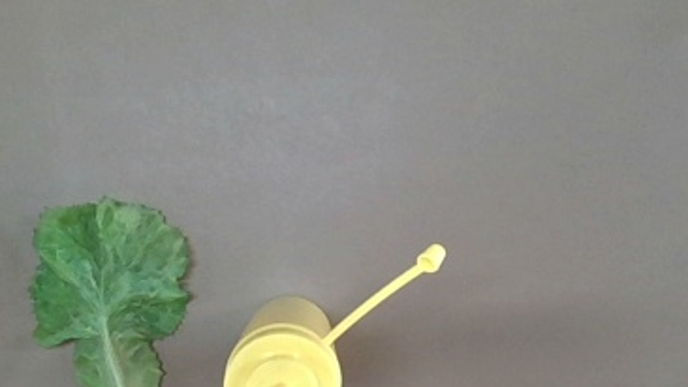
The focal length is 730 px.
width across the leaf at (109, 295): 110 millimeters
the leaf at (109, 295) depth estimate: 523 millimeters
